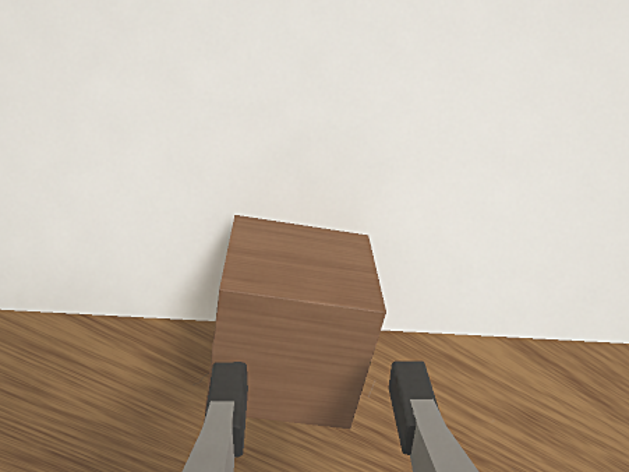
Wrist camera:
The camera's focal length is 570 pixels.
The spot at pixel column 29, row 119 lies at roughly 196 millimeters from the camera.
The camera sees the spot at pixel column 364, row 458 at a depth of 280 millimeters.
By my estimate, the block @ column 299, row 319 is 175 millimeters from the camera.
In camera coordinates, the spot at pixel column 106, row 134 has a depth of 199 millimeters.
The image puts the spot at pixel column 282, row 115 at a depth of 198 millimeters.
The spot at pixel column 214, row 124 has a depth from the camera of 199 millimeters.
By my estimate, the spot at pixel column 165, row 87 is 193 millimeters from the camera.
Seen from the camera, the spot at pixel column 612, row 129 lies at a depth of 204 millimeters.
